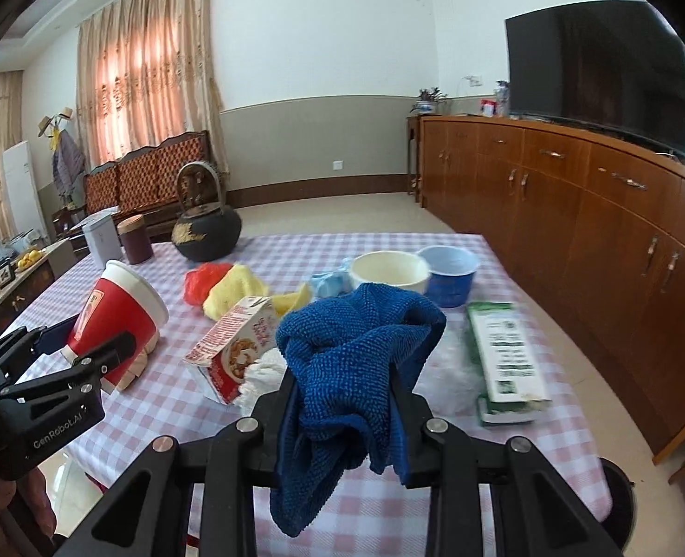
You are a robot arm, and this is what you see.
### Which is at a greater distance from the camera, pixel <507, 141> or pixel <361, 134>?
pixel <361, 134>

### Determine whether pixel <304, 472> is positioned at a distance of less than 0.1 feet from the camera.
no

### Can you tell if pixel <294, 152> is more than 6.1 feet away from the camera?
yes

